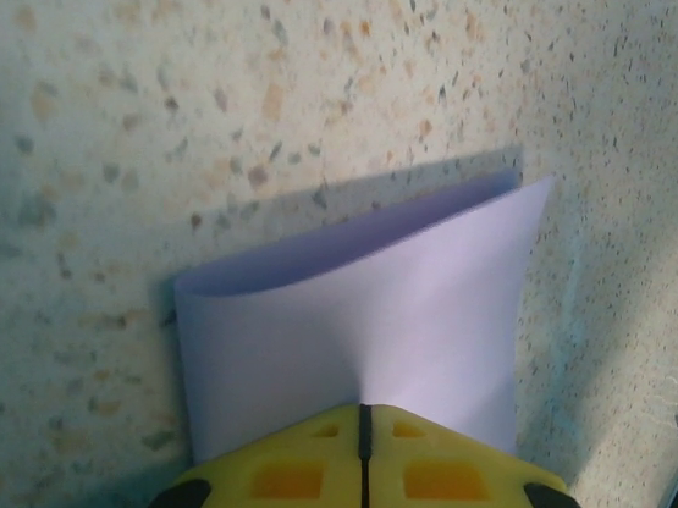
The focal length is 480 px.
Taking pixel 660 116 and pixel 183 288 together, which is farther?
pixel 660 116

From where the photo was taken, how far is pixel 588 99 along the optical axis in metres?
0.146

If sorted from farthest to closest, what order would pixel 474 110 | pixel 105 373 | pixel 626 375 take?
pixel 626 375, pixel 474 110, pixel 105 373

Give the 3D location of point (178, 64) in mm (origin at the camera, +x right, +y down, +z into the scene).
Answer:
(-21, -25, 62)

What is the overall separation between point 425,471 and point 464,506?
0.012 meters

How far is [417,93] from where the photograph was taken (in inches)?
3.67

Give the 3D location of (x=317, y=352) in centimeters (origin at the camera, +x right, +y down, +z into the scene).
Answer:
(-0.4, 1.7, 8.2)

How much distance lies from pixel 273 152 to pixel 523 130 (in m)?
0.078

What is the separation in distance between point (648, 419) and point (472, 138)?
0.261 m

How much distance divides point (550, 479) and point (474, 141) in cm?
7.3

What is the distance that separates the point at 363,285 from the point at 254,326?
0.072 ft

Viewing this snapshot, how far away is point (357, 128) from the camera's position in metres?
0.084

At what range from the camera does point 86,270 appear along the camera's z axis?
59 mm

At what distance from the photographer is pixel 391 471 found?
65 millimetres

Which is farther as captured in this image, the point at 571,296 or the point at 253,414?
the point at 571,296

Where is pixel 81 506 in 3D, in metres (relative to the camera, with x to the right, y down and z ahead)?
(-0.034, 0.033, 0.063)

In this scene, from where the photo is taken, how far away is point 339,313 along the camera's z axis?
8.3cm

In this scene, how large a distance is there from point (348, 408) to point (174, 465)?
0.099 feet

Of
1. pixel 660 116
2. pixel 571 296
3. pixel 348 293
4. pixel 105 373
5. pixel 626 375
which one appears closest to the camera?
pixel 105 373

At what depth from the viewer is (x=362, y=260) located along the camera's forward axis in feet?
0.275

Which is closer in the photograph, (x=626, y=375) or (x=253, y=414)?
(x=253, y=414)

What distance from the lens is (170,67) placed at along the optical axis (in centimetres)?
6.2

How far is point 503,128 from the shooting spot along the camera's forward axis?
11.6 centimetres
